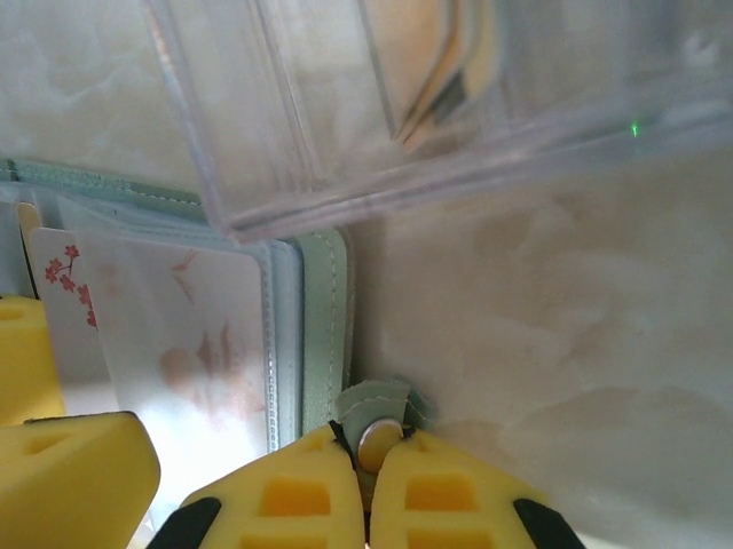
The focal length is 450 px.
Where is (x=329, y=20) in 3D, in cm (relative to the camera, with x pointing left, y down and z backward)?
(0.6, -4.4, -7.6)

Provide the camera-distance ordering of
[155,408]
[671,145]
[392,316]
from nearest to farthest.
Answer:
[671,145], [392,316], [155,408]

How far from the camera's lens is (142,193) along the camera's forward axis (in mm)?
104

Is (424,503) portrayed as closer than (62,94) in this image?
Yes

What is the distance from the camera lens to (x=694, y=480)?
7.4 cm

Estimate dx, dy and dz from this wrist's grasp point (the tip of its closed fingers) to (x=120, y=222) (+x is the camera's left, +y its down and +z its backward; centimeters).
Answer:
(5.3, -4.7, -0.1)

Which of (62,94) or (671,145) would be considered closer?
(671,145)

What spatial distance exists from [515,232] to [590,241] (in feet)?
0.037

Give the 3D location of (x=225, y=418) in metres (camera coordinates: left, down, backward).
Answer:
(0.032, 0.031, -0.100)

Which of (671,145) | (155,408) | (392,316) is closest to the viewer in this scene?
(671,145)

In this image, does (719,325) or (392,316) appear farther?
(392,316)

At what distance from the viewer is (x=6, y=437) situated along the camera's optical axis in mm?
65

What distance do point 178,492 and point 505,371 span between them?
92 millimetres

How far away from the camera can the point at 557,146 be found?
0.068m

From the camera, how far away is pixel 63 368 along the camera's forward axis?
0.107 meters

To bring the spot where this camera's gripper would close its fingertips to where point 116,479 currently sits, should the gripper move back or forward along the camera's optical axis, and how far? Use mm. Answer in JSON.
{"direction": "back", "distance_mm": 22}

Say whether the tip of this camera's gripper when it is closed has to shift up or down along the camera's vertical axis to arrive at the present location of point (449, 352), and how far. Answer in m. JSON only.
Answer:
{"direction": "up", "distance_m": 0.021}

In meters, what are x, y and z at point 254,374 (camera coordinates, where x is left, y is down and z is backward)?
(0.023, 0.019, -0.092)

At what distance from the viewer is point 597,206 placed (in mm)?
68

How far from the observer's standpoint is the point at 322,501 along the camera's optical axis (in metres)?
0.070

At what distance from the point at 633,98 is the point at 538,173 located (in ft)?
0.051

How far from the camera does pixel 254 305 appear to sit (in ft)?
0.283

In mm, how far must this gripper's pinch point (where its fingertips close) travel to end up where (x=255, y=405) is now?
26

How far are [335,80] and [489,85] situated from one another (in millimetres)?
27

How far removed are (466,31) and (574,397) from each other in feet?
0.207

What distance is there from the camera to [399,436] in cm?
8.3
